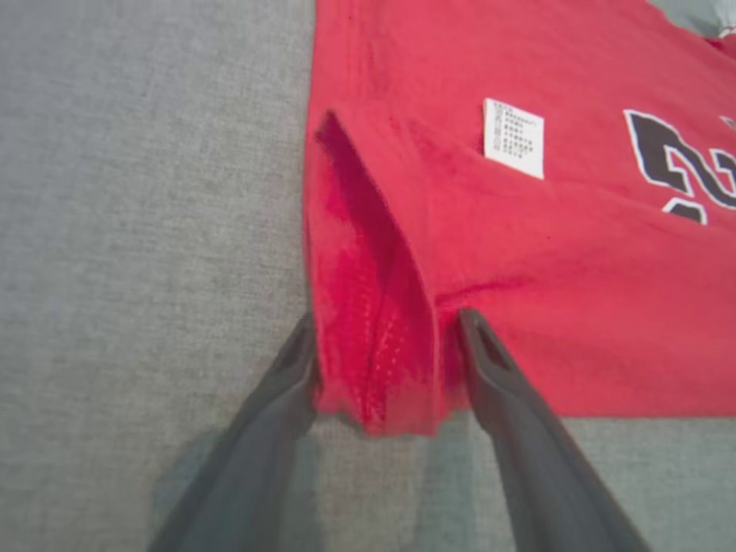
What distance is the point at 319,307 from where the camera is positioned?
102 millimetres

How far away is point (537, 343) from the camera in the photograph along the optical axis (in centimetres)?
11.5

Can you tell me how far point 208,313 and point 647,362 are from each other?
0.146 metres

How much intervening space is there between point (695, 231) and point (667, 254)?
0.022 meters

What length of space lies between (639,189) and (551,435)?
0.451 feet

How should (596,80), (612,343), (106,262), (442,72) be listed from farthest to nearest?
1. (596,80)
2. (442,72)
3. (612,343)
4. (106,262)

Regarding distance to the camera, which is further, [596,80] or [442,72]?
[596,80]

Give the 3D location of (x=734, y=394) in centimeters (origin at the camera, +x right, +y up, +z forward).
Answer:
(14.7, -4.8, 13.0)

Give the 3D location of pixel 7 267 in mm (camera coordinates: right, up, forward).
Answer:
(-86, 2, 92)

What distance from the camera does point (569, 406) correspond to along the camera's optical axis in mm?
117

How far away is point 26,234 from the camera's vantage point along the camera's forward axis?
9.6cm

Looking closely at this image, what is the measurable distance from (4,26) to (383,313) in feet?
0.473

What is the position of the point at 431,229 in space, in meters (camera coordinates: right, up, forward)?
(0.021, 0.015, 0.119)

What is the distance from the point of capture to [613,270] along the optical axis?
12.9 centimetres

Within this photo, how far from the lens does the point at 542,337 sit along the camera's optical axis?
4.53 inches

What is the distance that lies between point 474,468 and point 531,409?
46 mm

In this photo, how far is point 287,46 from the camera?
13.7 centimetres

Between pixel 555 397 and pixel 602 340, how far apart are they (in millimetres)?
26

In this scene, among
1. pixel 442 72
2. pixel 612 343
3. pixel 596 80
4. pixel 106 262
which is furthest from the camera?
pixel 596 80

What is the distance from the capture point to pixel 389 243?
11.1cm

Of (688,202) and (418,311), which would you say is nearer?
(418,311)

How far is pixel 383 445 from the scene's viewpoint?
101 millimetres

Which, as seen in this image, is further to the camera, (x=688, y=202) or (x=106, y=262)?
(x=688, y=202)
